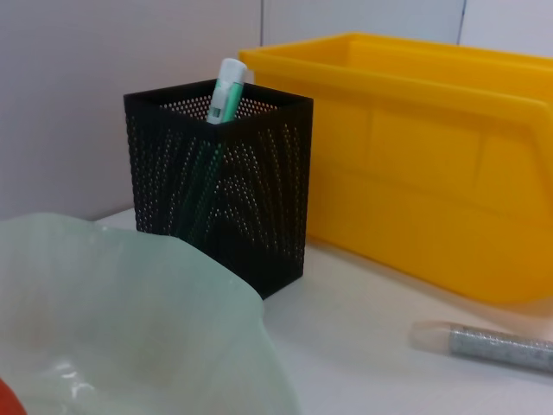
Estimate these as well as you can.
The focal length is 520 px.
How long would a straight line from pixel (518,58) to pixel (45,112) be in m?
About 0.311m.
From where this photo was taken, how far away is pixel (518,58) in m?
About 0.358m.
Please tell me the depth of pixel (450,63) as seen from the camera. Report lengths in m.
About 0.382m.
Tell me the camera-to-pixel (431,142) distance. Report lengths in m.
About 0.280m.
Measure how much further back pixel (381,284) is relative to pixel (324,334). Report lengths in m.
About 0.043m.
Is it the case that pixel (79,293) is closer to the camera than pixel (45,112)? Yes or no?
Yes.
